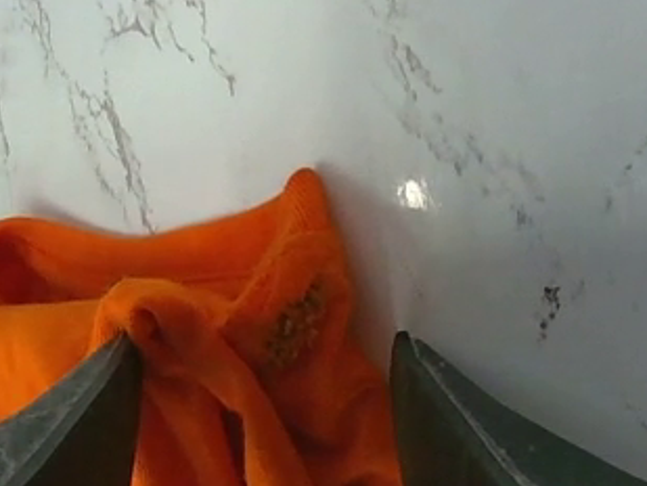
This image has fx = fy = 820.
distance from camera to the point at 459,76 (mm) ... 136
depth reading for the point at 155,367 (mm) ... 156
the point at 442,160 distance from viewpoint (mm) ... 141
